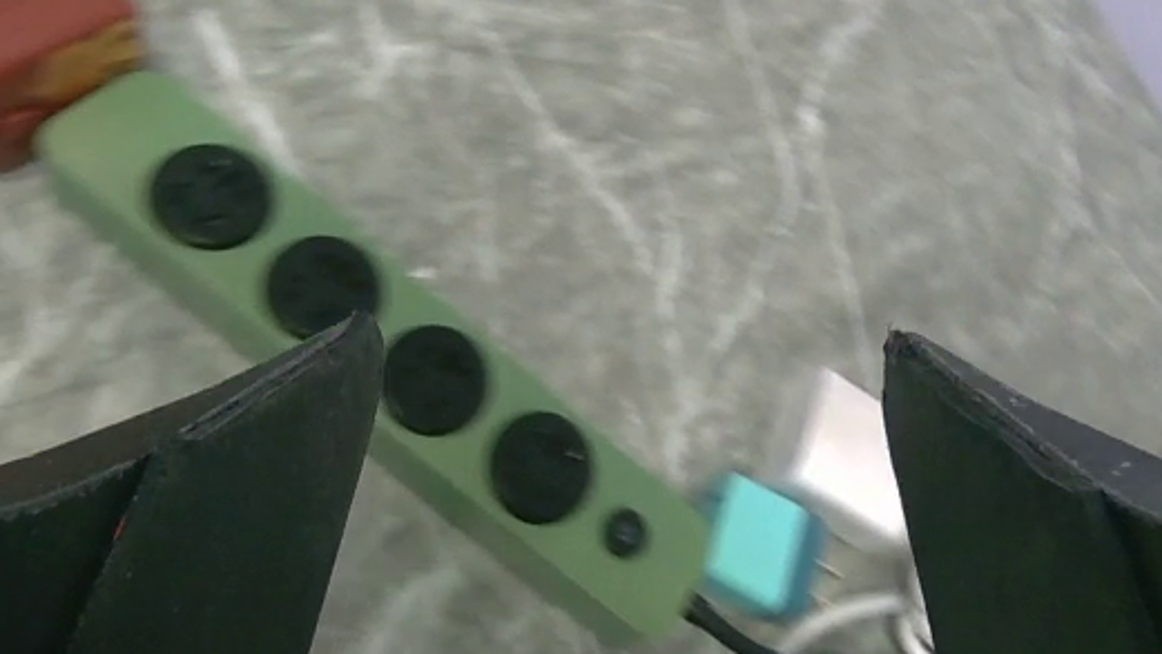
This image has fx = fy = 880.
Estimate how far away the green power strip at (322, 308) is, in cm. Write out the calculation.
Actual size ≈ 24.8 cm
Edge pixels: (75, 105), (683, 605)
Size in the image = √((683 − 75)² + (605 − 105)²) = 787 px
Distance = focal length × actual size / size in the image = 880 × 24.8 / 787 = 27.7 cm
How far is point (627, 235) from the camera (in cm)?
38.0
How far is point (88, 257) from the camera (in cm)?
27.4
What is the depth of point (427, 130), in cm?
35.3
